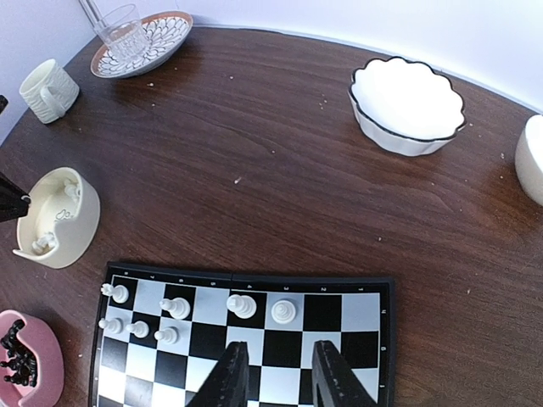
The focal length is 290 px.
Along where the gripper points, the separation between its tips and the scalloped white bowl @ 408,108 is 28 centimetres.
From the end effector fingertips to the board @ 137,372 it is 20 centimetres.
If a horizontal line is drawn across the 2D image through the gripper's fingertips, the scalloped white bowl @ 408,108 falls above it.
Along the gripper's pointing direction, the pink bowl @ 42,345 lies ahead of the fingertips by 7 centimetres.
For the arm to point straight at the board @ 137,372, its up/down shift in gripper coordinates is 14 centimetres down.
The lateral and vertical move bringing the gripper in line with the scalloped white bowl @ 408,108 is 16 centimetres to the right and 6 centimetres up.
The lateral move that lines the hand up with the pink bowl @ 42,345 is 25 centimetres to the left.
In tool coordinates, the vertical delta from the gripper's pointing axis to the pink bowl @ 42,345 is 14 centimetres down.
